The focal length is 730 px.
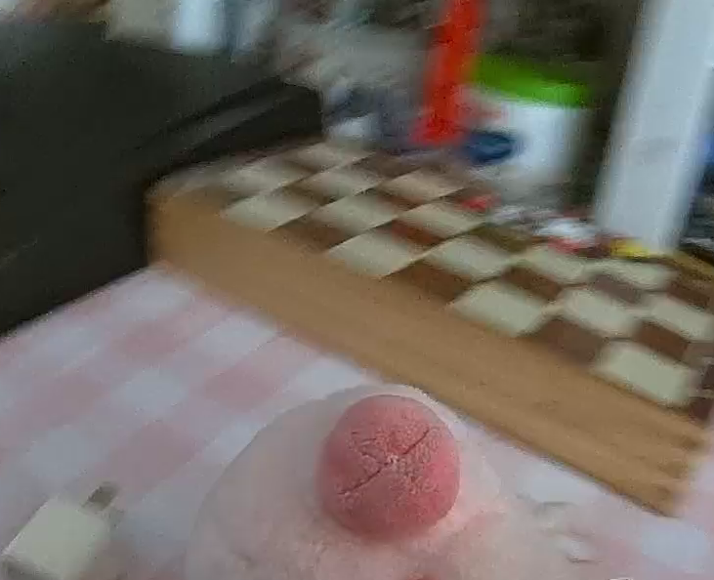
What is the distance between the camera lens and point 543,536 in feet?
0.335

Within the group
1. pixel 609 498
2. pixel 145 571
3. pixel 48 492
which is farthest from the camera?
pixel 609 498

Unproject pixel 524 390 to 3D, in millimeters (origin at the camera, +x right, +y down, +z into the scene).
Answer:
(64, 38, 271)

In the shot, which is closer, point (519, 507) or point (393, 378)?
point (519, 507)

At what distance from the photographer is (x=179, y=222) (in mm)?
356

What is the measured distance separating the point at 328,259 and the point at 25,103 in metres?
0.303

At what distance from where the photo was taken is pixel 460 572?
0.306ft

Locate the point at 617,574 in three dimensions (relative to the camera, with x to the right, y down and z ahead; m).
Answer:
(0.091, 0.097, 0.227)

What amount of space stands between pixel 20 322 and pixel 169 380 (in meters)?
0.091

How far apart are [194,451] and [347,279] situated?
0.095 m

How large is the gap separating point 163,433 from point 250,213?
11.7 cm

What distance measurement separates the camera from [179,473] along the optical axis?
249 millimetres

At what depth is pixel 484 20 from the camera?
0.574 metres

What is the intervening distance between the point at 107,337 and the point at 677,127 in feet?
0.970

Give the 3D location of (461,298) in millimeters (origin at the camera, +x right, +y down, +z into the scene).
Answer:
(42, 3, 289)

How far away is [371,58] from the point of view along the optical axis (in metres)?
0.598

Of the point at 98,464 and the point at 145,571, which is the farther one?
the point at 98,464

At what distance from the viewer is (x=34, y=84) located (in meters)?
0.499

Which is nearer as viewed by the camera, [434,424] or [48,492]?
[434,424]

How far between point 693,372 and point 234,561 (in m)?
0.223

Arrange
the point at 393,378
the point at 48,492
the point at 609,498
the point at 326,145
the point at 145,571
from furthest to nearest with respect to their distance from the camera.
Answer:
the point at 326,145, the point at 393,378, the point at 609,498, the point at 48,492, the point at 145,571

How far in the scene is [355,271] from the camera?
0.991ft

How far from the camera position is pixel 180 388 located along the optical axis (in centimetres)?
29.2
